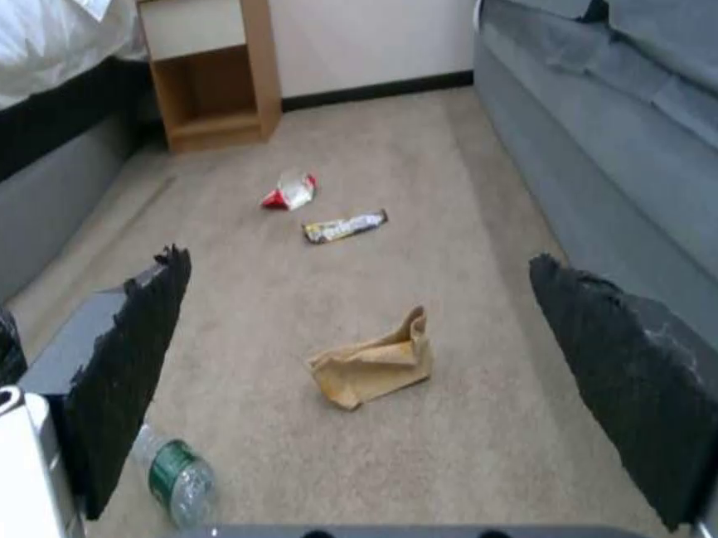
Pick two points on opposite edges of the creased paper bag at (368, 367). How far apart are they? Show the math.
Real size ~ 16.8 cm
Edges: (321, 391), (428, 339)
Apparent size = sqrt((428 - 321)**2 + (391 - 339)**2) = 119 px
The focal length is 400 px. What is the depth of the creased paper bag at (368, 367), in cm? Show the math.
Depth = focal length * real size / apparent size = 400 * 16.8 / 119 = 56.5 cm
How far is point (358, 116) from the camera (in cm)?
161.4
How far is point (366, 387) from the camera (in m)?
0.589
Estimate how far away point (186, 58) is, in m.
1.720
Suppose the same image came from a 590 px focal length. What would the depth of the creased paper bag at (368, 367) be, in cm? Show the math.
Depth = focal length * real size / apparent size = 590 * 16.8 / 119 = 83.3 cm
